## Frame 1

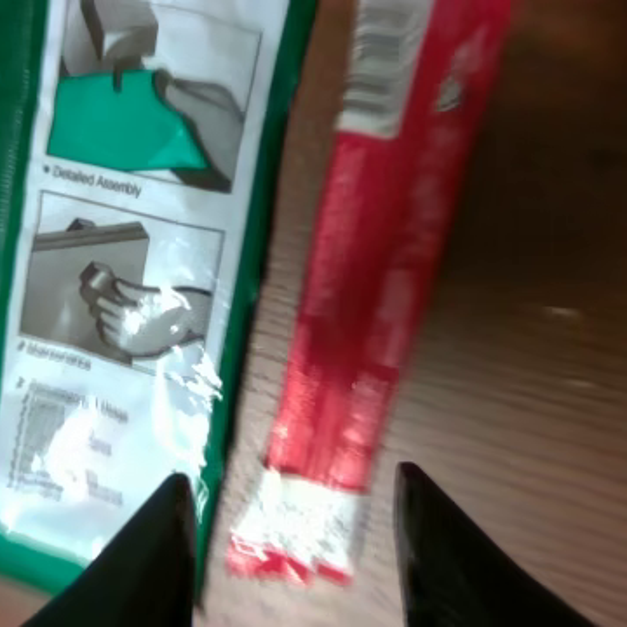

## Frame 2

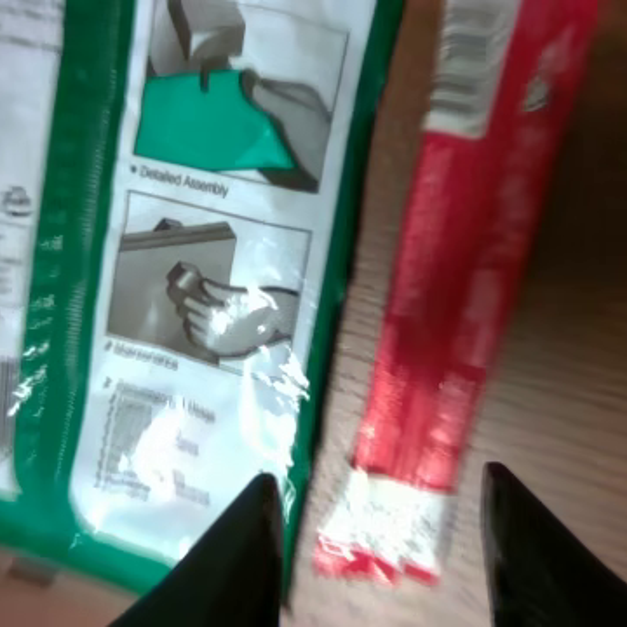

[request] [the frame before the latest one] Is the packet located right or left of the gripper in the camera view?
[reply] Right
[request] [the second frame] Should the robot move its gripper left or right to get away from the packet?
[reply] Left
